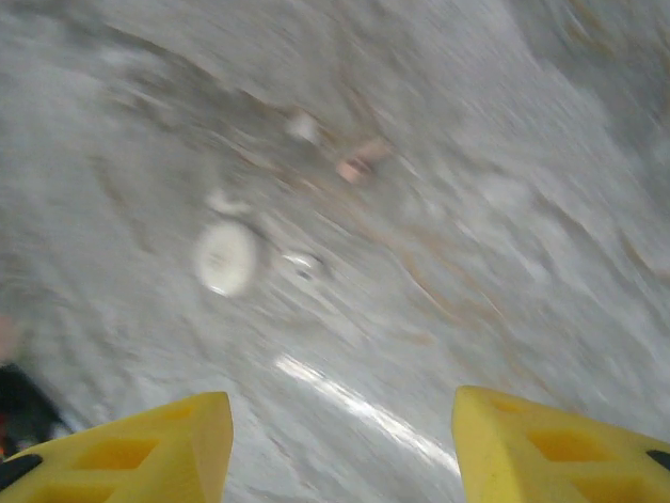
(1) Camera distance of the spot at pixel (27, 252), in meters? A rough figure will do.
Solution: approx. 0.42 m
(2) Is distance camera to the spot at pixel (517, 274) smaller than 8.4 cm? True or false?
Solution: false
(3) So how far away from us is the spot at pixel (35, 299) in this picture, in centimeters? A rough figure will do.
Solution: approx. 41 cm
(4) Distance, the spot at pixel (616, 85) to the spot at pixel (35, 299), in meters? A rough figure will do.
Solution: approx. 0.50 m
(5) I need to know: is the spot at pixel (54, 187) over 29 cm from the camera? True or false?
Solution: true
